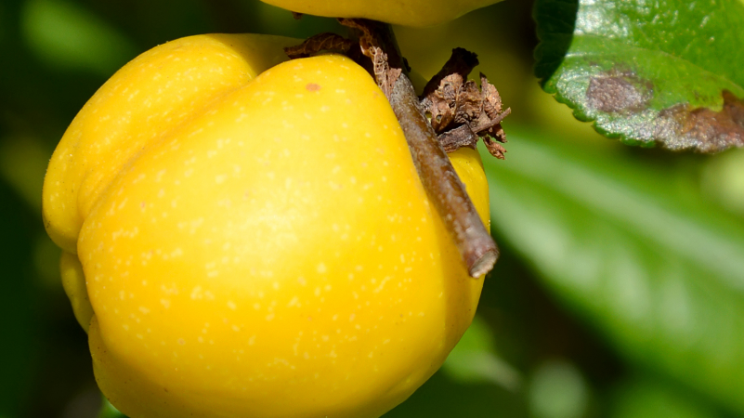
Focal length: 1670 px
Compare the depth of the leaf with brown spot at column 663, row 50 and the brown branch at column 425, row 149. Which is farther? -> The leaf with brown spot
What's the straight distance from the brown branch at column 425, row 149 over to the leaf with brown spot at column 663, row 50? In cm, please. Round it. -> 4 cm
